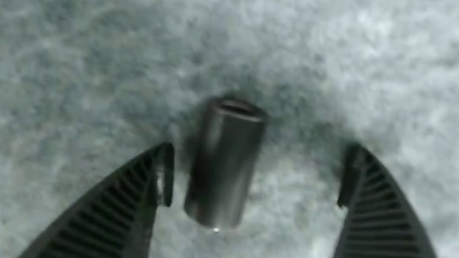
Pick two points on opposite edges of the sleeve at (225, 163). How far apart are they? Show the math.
Actual size: about 1.9 cm
Edges: (195, 155), (253, 171)
Size in the image = sqrt((253 - 195)^2 + (171 - 155)^2) = 60 px
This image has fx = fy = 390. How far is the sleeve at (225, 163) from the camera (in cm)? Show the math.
Depth = focal length * actual size / size in the image = 390 * 1.9 / 60 = 12.3 cm
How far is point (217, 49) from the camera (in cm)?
12.5
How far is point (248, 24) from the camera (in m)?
0.12
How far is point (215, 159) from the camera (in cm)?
12.0
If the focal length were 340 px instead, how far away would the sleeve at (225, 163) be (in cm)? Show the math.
Depth = focal length * actual size / size in the image = 340 * 1.9 / 60 = 10.8 cm
